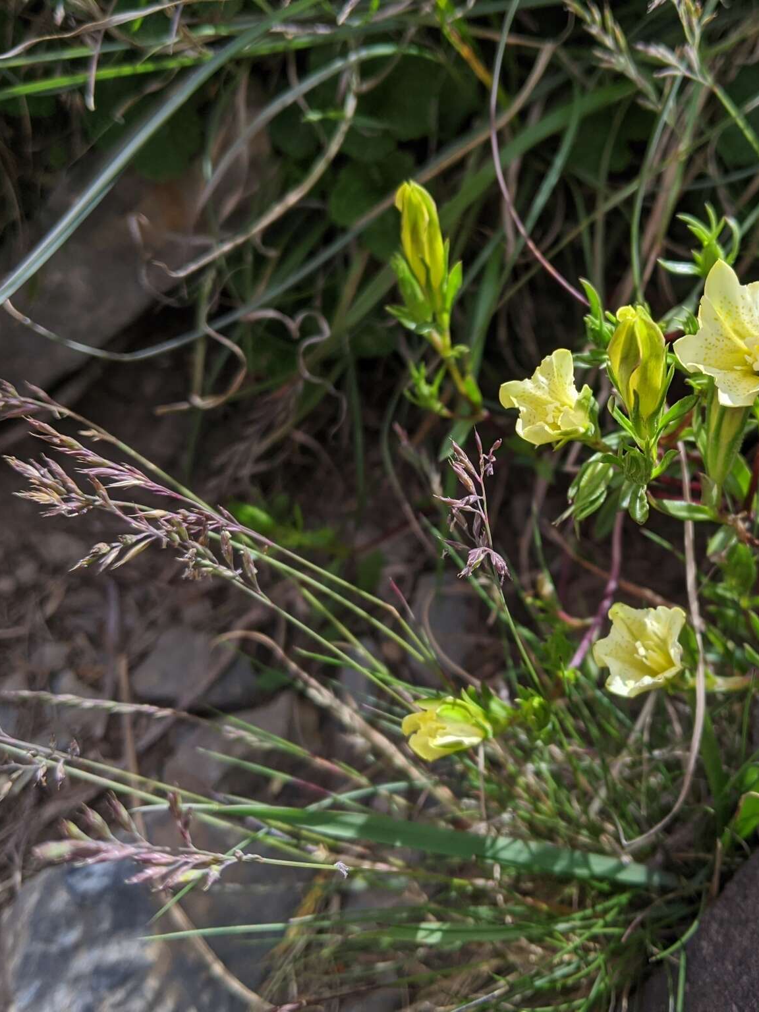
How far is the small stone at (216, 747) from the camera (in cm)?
52.8
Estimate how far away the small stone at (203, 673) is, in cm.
54.0
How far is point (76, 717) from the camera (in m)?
0.53
